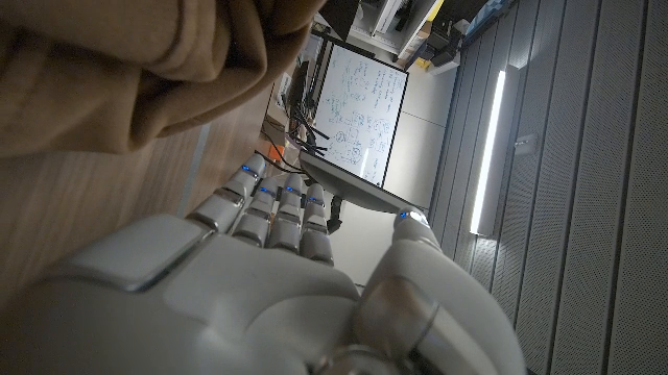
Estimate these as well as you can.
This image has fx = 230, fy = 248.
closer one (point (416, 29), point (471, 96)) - point (416, 29)
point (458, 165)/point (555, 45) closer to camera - point (555, 45)
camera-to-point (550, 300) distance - 1.31 metres
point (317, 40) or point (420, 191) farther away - point (420, 191)
